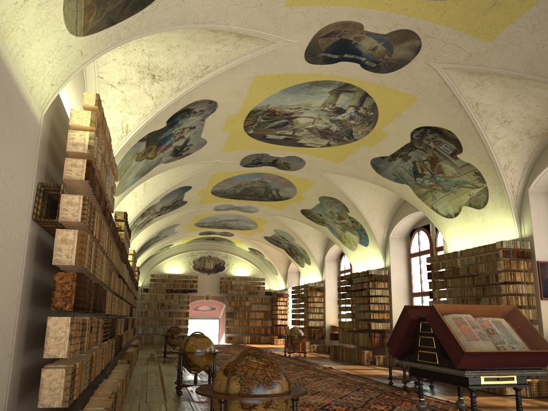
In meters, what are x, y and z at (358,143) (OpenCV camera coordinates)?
(2.67, -2.26, 15.05)

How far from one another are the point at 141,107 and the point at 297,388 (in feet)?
23.2

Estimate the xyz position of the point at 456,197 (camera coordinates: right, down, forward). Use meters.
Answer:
(5.62, -0.53, 14.62)

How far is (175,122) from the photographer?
455 inches

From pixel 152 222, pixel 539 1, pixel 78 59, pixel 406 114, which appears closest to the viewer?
pixel 78 59

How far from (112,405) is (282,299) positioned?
91.8 feet

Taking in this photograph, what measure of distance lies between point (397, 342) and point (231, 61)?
6.45 m

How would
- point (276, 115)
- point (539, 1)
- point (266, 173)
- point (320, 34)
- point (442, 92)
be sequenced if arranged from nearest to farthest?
point (539, 1)
point (320, 34)
point (442, 92)
point (276, 115)
point (266, 173)

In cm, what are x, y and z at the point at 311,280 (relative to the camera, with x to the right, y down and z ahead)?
(232, 410, 2963)

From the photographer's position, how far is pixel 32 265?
20.4ft

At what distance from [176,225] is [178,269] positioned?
30.4ft

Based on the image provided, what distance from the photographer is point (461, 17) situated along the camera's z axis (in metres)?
9.00

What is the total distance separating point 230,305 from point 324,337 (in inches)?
392

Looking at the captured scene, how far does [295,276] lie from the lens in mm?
35258

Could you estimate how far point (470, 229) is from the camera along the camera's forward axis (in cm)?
1474

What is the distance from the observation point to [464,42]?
9.63 m

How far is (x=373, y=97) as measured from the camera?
40.4 feet

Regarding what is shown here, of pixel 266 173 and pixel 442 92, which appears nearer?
pixel 442 92

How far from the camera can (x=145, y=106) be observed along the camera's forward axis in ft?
33.3

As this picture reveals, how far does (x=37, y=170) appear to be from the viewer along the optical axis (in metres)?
6.17

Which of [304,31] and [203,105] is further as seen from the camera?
[203,105]

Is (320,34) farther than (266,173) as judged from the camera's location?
No

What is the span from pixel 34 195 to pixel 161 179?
11246mm
